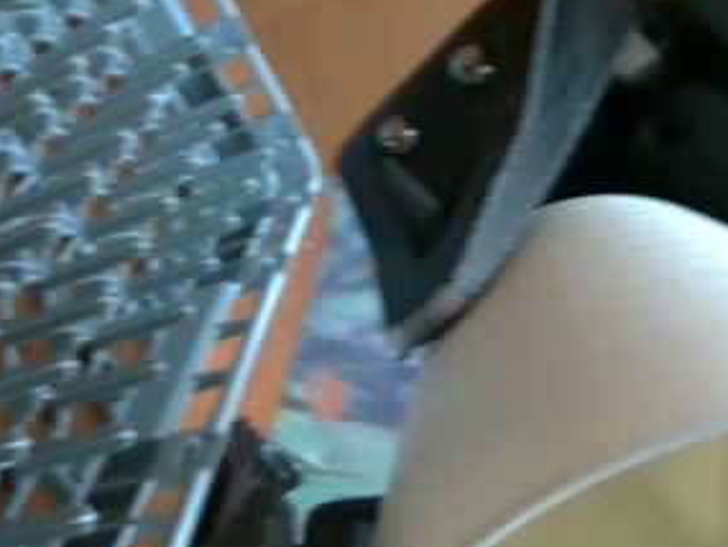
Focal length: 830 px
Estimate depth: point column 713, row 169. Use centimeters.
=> 16.5cm.
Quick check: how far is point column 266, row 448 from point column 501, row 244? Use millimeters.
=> 593mm.
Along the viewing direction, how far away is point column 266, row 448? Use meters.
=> 0.684m.
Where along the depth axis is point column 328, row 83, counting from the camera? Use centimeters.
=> 91.3cm.
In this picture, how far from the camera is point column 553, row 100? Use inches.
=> 5.1in.
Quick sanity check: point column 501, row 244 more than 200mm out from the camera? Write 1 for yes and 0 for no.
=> 0
